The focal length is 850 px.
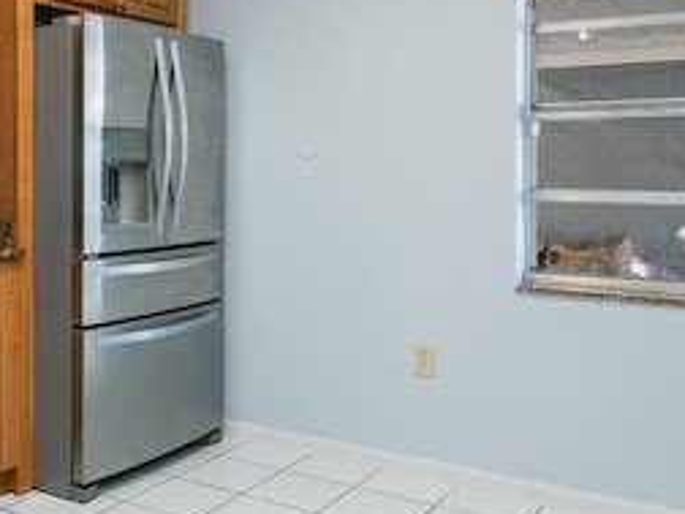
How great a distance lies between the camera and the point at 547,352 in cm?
320

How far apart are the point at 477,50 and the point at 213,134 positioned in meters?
1.06

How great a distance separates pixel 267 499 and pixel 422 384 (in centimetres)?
72

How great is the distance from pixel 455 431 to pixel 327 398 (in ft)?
1.69

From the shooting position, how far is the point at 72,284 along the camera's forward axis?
290cm

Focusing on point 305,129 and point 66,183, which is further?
point 305,129

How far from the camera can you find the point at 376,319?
3.43m

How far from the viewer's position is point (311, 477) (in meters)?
3.35

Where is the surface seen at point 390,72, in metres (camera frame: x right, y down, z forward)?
(0.17, -0.72, 3.31)

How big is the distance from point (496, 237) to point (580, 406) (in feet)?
2.04

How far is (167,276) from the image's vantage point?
323cm

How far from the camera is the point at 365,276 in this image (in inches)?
135

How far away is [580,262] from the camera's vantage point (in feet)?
11.1

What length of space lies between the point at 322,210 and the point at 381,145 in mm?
368

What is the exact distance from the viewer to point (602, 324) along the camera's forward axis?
10.2 ft

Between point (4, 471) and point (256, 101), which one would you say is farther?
point (256, 101)

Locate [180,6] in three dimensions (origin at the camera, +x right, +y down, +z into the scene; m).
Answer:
(-0.71, -1.11, 3.61)

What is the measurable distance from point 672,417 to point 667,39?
1.28 metres

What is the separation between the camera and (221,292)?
142 inches

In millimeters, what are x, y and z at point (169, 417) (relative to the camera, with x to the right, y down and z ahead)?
(-677, 613, 3319)
